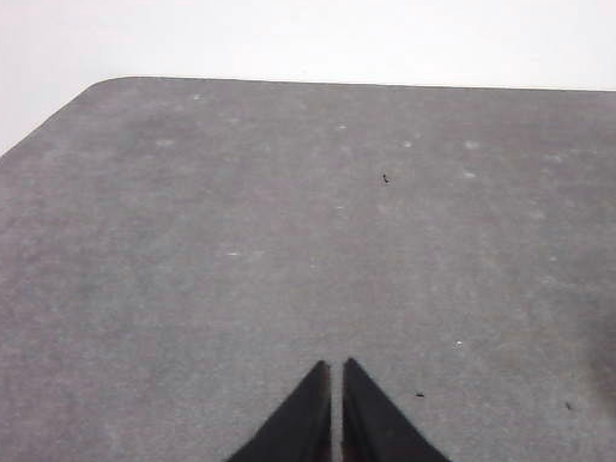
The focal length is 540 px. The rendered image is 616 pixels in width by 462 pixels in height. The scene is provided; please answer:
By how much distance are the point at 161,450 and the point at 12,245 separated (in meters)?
0.211

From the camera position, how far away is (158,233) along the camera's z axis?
393 mm

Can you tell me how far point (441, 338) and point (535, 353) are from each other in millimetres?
50

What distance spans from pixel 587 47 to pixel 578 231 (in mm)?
383

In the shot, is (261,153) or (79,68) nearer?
(261,153)

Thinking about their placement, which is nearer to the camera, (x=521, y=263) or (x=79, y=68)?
(x=521, y=263)

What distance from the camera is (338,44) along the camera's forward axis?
68.1 cm

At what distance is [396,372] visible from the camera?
0.277 m

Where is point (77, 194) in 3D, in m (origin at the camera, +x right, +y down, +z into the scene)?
(-0.181, -0.029, 0.442)

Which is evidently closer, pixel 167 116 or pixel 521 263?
pixel 521 263

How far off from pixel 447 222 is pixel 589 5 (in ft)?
1.379

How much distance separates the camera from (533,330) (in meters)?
0.305

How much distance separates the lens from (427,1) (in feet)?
2.136

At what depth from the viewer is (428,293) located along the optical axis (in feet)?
1.098

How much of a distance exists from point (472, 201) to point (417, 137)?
0.464 ft

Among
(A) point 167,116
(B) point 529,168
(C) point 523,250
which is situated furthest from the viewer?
(A) point 167,116

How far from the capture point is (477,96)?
67.3 cm

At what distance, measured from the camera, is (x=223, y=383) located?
0.893 feet

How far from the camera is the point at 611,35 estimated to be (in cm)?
66.2

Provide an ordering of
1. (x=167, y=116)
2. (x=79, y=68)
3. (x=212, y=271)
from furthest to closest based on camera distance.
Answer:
(x=79, y=68) → (x=167, y=116) → (x=212, y=271)

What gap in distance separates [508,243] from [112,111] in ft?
1.445

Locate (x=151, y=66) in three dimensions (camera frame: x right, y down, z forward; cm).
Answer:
(-19.5, -20.6, 70.3)

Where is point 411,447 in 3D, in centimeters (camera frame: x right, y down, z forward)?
(1.6, 3.4, 8.3)
